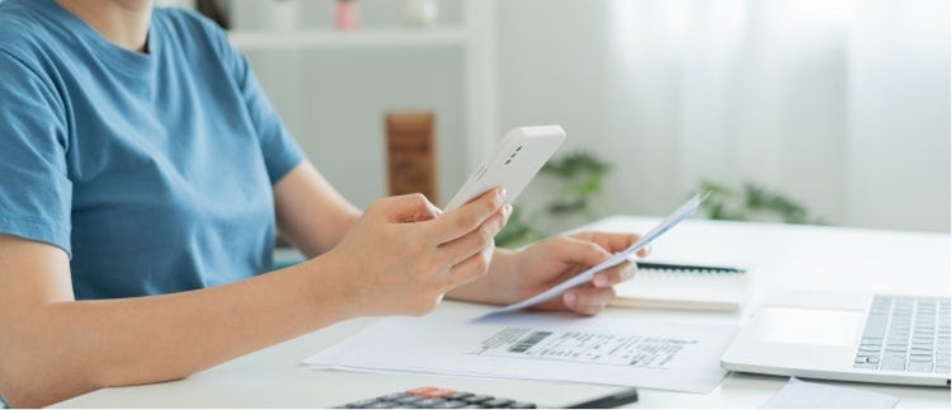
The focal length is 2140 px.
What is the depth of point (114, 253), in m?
1.657
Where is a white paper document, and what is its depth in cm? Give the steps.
Position in the image: (541, 349)
Edges: (305, 361), (720, 353)
Size in pixels = √((720 − 305)² + (361 − 353)²) = 415 px
Actual size ≈ 29.9 cm
Distance = focal length × actual size / size in pixels = 2140 × 29.9 / 415 = 154.2 cm
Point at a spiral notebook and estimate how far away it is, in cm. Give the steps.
Position in the image: (683, 287)
Edges: (614, 288), (749, 286)
Size in pixels = √((749 − 614)² + (288 − 286)²) = 135 px
Actual size ≈ 10.9 cm
Distance = focal length × actual size / size in pixels = 2140 × 10.9 / 135 = 172.8 cm
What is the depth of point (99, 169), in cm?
163.7
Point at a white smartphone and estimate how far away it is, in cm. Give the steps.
Position in the image: (512, 163)
Edges: (444, 211), (561, 127)
Size in pixels = √((561 − 444)² + (211 − 127)²) = 144 px
Actual size ≈ 9.7 cm
Distance = focal length × actual size / size in pixels = 2140 × 9.7 / 144 = 144.2 cm
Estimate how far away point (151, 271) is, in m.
1.679
